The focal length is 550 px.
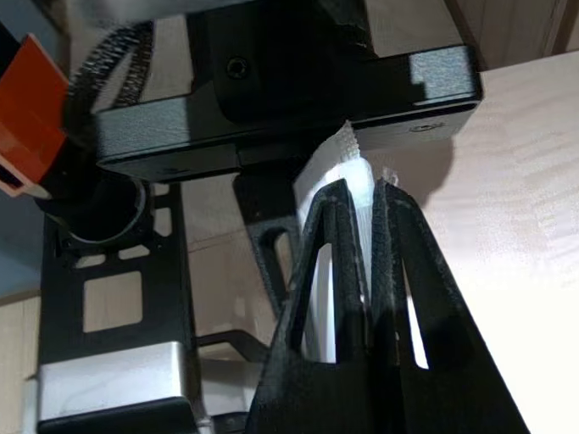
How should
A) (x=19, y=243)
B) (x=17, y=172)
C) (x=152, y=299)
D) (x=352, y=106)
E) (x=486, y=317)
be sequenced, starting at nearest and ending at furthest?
(x=352, y=106) < (x=486, y=317) < (x=17, y=172) < (x=152, y=299) < (x=19, y=243)

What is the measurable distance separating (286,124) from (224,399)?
0.764 meters

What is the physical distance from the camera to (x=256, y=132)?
15.8 centimetres

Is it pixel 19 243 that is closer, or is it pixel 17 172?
pixel 17 172

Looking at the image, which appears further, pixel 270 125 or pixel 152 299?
pixel 152 299

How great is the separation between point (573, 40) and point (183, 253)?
394 mm

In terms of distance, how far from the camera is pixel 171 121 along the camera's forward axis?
164 mm

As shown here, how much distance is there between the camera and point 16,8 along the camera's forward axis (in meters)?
1.428

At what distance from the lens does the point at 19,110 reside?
39.3 cm

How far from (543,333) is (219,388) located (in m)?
0.633

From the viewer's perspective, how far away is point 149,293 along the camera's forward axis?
539 millimetres

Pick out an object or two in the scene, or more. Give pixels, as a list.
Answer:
- bag [336,165]

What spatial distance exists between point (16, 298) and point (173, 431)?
0.954 m

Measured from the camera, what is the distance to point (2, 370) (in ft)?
4.016

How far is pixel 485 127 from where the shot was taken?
0.381 m

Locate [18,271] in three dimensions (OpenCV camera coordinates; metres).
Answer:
(-0.575, 0.116, 1.187)

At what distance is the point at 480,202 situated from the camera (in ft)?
1.182

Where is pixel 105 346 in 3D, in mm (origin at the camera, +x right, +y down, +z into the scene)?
(-172, 121, 520)
